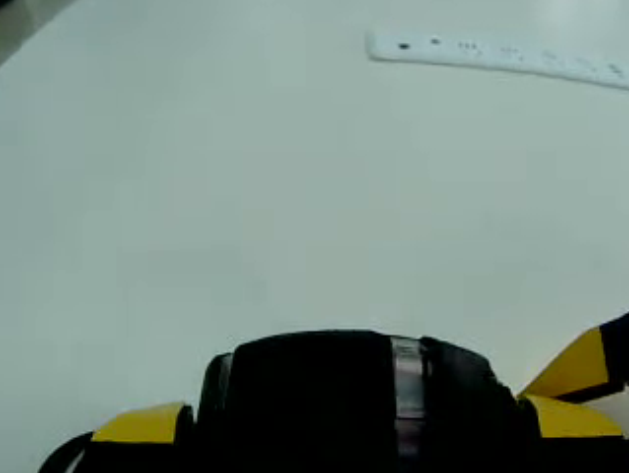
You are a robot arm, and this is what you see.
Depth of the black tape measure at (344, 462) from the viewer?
0.069 m
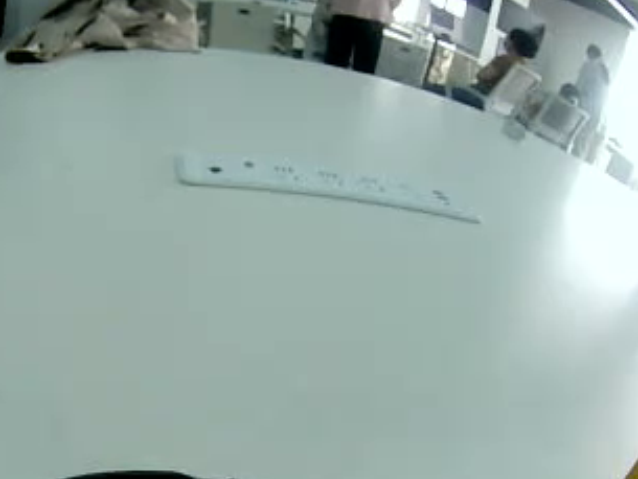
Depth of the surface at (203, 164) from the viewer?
0.363 m
